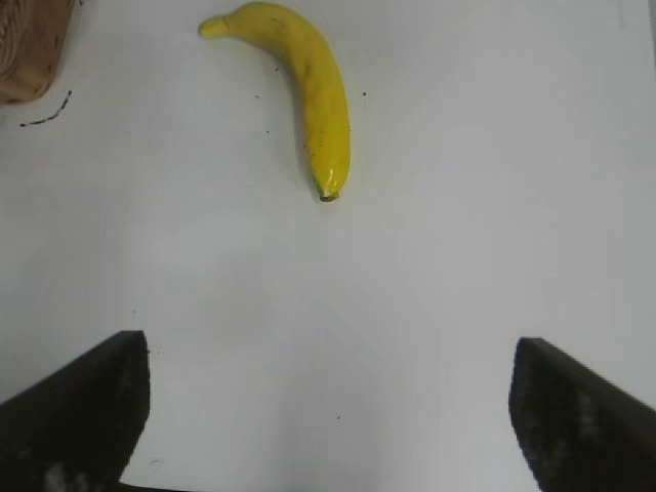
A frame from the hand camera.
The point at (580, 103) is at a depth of 16.9 inches.
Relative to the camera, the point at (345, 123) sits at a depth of 15.3 inches.
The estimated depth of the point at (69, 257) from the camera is 15.1 inches.
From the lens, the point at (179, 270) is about 15.1 inches away.
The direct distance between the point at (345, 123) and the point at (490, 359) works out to 7.8 inches.
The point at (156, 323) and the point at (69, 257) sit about 3.2 inches from each other.
